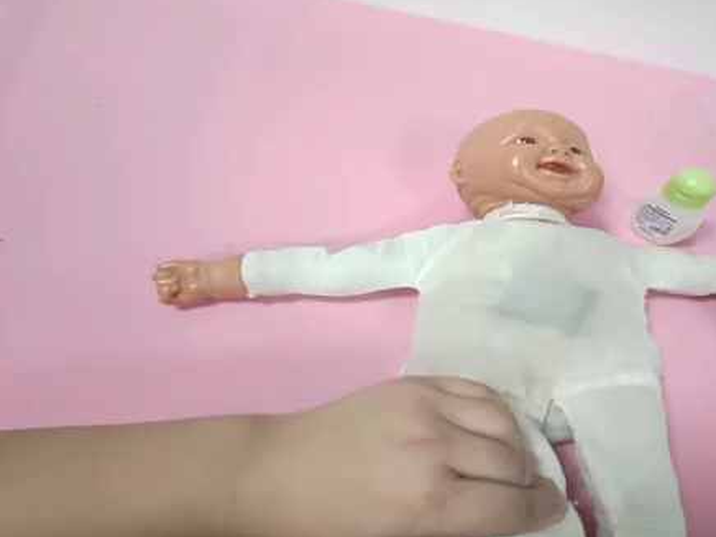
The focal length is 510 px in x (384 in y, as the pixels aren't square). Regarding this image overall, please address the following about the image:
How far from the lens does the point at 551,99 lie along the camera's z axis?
569 millimetres

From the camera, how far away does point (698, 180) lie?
0.351 metres

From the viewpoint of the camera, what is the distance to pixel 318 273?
0.383 metres

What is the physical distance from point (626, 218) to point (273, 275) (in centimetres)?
31.2

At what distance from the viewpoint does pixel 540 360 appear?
0.974 ft

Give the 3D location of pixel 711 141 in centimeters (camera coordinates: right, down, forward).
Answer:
(41.9, -20.5, 52.1)

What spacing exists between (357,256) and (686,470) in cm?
29.5

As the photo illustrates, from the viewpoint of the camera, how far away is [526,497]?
0.223 meters

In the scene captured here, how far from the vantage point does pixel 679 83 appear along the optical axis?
610 mm

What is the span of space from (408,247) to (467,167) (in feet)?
0.306

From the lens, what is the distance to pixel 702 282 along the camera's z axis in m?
0.358

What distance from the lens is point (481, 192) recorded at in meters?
0.369

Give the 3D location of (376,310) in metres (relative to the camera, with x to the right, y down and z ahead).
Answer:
(0.014, 0.038, 0.377)

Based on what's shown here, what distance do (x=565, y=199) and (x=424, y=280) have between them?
128mm

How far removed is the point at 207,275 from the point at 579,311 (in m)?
0.250

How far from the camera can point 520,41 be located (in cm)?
65.4

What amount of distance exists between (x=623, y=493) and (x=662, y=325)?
0.186m

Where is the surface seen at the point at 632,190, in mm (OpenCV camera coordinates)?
(274, -104, 468)
